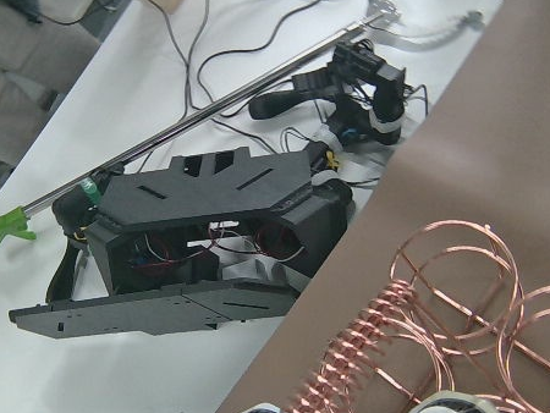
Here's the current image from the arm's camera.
How much distance separates the camera from the point at 494,27 in millimeters? Digits only.
609

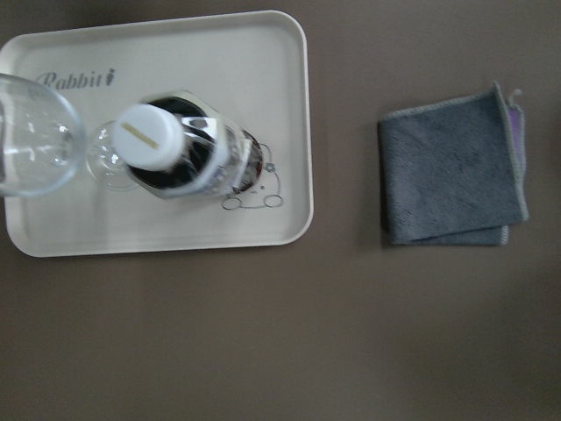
How much distance separates the camera from the point at 40,260 in millimeters? Digits only.
417

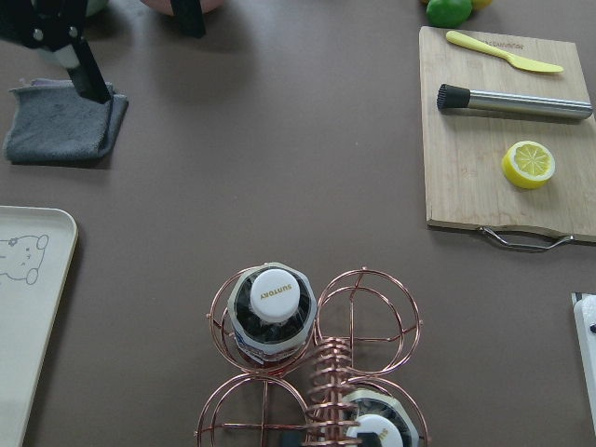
How much distance separates the camera from the point at 245,203 in millimeters? Digits only.
534

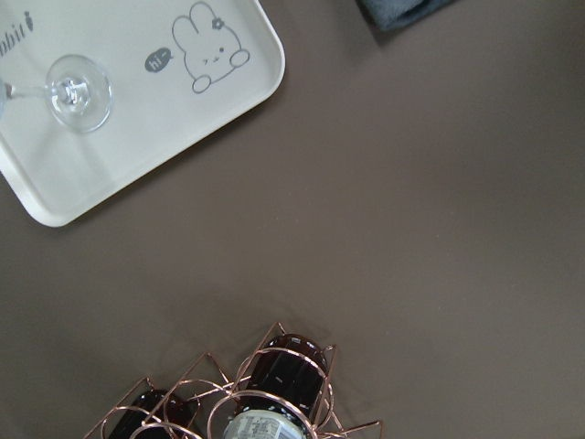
How much distance separates the camera from the point at 68,246 in millimeters? Digits only.
445

